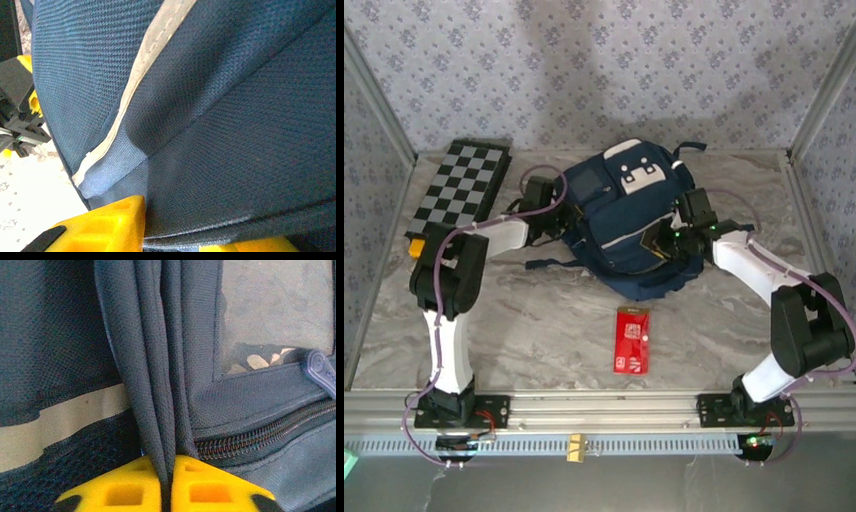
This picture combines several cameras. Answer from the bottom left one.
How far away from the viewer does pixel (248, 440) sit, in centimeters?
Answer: Approximately 11.3 cm.
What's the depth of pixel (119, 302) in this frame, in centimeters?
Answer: It's 7.0 cm away.
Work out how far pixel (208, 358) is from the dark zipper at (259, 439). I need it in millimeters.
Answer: Approximately 46 mm.
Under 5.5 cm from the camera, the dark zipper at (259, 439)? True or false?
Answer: False.
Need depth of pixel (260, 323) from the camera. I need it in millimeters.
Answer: Roughly 131 mm.
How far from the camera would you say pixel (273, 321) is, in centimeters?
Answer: Somewhere near 13.5 cm.
